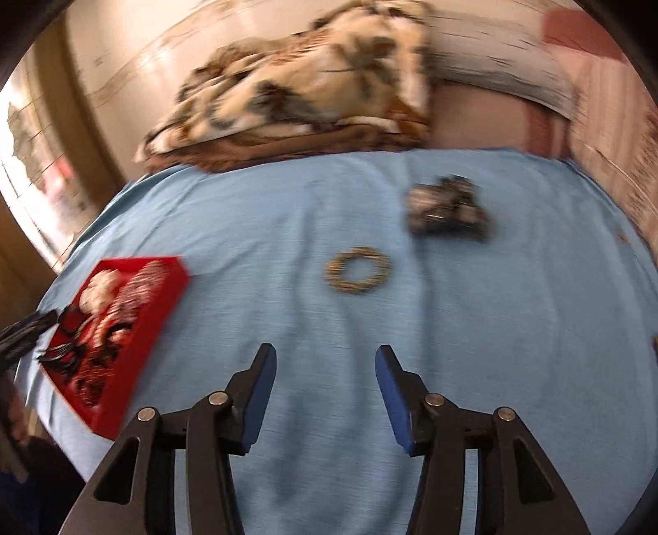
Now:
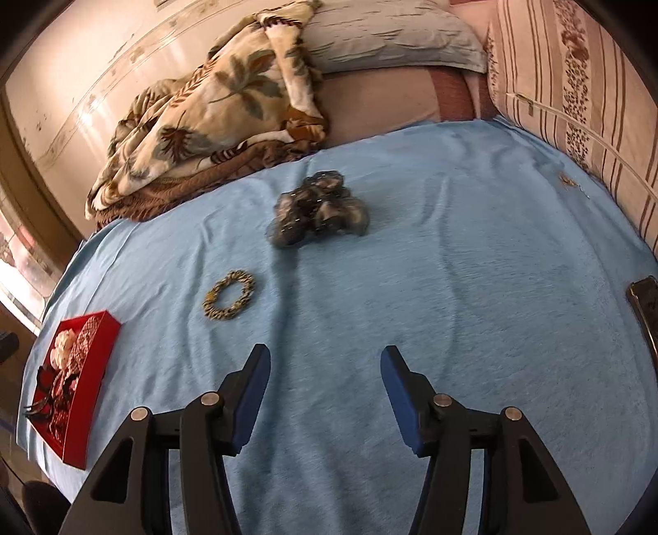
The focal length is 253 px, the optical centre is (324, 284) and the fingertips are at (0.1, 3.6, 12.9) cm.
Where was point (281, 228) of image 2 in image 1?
[422, 217]
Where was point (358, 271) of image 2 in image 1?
[484, 275]
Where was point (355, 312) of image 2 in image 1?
[486, 310]
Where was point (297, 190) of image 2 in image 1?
[441, 187]
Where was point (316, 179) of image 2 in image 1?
[457, 182]
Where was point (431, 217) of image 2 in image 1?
[535, 243]
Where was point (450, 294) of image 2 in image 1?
[553, 311]
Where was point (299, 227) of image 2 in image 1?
[443, 222]
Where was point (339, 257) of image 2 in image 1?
[467, 258]
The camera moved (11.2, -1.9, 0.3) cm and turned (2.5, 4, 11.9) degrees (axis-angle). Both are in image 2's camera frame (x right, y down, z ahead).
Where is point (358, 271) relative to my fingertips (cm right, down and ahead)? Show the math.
Same point in image 1: (484, 275)
Lens distortion: too large to triangulate
Depth ≈ 22.4 cm
Right of the camera = (x - centre x) * depth / focal length = (358 - 324) * 22.4 / 253 = 3.0 cm
Down from the camera = (y - centre y) * depth / focal length = (271 - 284) * 22.4 / 253 = -1.2 cm
Offset = (right, down, depth) - fingertips = (3.0, -1.2, 22.4) - (0.1, 3.6, 12.9) = (2.9, -4.8, 9.5) cm
If I closed now, would that point be between the fingertips? no
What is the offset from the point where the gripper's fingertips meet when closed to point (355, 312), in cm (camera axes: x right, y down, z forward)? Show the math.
Same point in image 1: (486, 310)
Lens distortion: too large to triangulate
Depth ≈ 19.9 cm
Right of the camera = (x - centre x) * depth / focal length = (355 - 324) * 19.9 / 253 = 2.4 cm
Down from the camera = (y - centre y) * depth / focal length = (312 - 284) * 19.9 / 253 = 2.2 cm
Offset = (right, down, depth) - fingertips = (2.4, 2.2, 19.9) - (0.1, 3.6, 12.9) = (2.3, -1.4, 7.0) cm
If I closed now, would that point be between the fingertips? no
